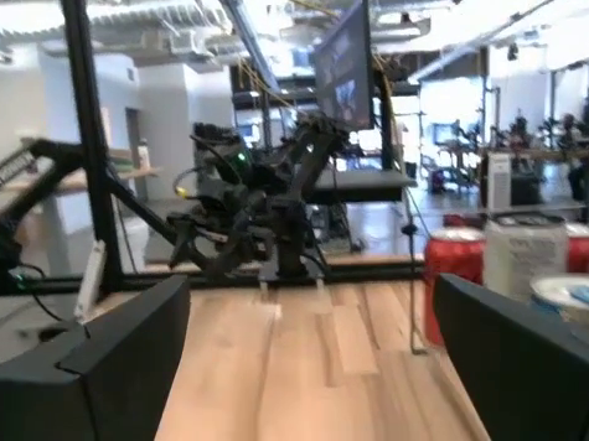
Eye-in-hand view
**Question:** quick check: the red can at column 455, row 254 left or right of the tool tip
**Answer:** Right, judging by the image.

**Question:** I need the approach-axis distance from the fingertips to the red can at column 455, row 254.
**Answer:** 26.6cm or so.

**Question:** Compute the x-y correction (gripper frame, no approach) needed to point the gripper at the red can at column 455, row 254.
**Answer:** It's 16.4cm right and 11.6cm down.

